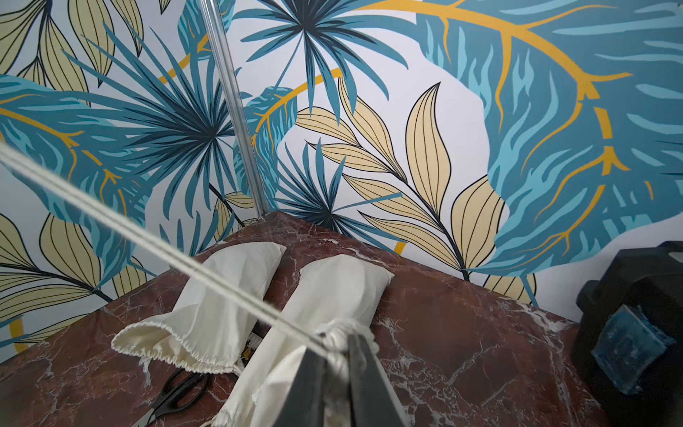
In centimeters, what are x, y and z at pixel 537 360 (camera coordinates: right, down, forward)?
(27.8, 19.4, 35.2)

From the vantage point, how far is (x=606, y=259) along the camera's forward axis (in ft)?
1.18

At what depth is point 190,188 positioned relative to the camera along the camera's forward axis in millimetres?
677

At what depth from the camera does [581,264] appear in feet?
1.25

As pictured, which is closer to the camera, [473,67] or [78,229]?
[473,67]

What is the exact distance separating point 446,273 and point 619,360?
0.903 feet

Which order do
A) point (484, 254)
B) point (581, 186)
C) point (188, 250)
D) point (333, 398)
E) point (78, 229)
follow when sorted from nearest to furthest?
point (333, 398)
point (581, 186)
point (484, 254)
point (78, 229)
point (188, 250)

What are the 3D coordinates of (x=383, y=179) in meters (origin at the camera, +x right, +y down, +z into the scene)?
(0.091, -0.070, 0.531)

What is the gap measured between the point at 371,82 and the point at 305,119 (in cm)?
19.8

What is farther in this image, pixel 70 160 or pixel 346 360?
pixel 70 160

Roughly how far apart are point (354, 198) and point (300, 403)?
0.55 metres

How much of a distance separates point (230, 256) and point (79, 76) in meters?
0.45

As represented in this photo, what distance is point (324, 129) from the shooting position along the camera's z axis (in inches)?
22.56

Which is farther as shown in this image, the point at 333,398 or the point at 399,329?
the point at 399,329

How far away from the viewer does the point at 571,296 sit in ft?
1.32

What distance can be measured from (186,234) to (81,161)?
273 mm

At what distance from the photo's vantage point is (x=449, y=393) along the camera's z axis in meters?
0.33

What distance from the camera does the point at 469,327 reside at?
40.5 cm

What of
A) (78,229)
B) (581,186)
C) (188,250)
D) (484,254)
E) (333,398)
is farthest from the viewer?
(188,250)

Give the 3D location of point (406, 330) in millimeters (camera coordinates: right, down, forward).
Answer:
(108, 182, 410)

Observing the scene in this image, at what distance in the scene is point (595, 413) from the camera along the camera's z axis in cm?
29.7

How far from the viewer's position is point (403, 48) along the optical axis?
409 mm

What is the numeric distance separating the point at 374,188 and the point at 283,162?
1.008 feet
